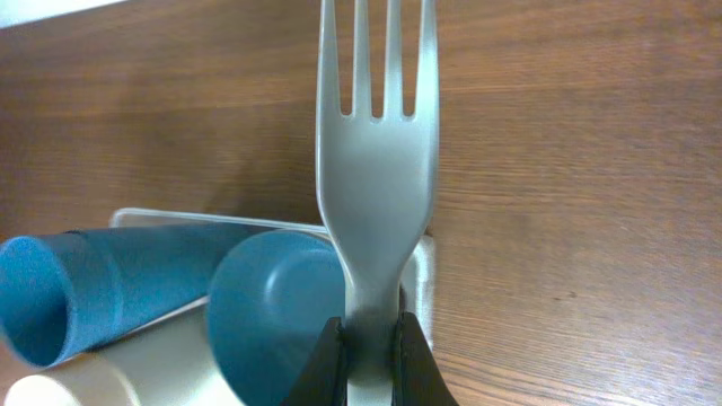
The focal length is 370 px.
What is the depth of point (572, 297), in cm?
29.9
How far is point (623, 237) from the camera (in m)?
0.284
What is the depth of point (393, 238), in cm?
9.0
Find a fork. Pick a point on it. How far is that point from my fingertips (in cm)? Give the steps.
Where the fingertips would meet: at (357, 336), depth ≈ 9.5 cm
Fork: at (377, 151), depth ≈ 9.3 cm
Forward = object depth - fingertip depth = 9.3 - 9.5 = -0.2 cm
Right of the fingertips ≈ 0.5 cm
Down from the fingertips ≈ -4.8 cm
Total distance = sqrt(forward^2 + right^2 + down^2) = sqrt((-0.2)^2 + 0.5^2 + (-4.8)^2) = 4.8 cm
